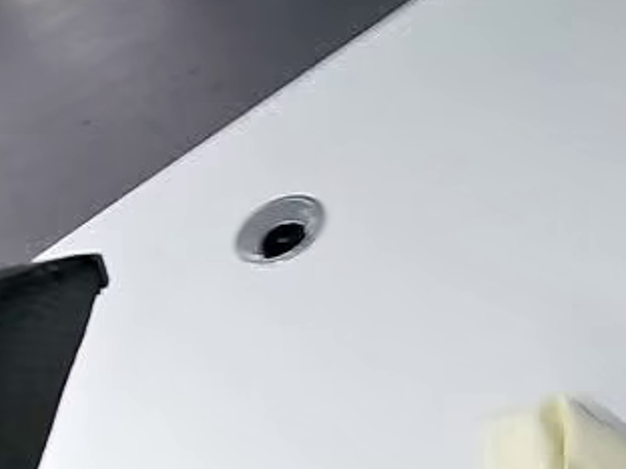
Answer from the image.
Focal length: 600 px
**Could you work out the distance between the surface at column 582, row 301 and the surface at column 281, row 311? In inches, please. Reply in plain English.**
Close to 7.0 in.

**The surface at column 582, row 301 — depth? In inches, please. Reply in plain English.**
Roughly 11.2 in from the viewpoint.

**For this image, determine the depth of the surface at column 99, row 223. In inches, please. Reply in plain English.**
The surface at column 99, row 223 sits about 20.8 in away.

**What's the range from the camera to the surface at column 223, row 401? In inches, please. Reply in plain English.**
Around 13.5 in.

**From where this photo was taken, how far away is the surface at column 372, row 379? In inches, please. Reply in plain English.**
It's 12.1 in away.

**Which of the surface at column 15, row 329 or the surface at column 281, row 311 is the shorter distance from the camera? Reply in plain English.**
The surface at column 15, row 329 is closer.

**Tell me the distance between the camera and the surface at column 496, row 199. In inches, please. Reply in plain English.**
Looks like 14.4 in.

